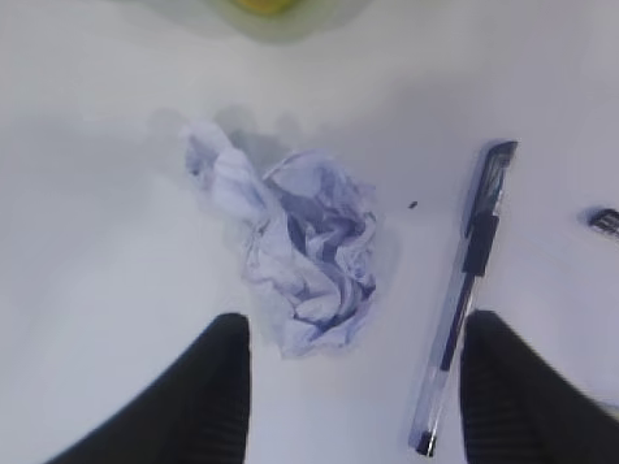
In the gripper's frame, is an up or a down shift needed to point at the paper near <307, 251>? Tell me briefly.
It's down in the gripper's frame.
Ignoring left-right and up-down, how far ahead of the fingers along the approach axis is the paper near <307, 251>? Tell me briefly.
Looks like 118 millimeters.
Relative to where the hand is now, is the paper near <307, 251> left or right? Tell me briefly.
Should be left.
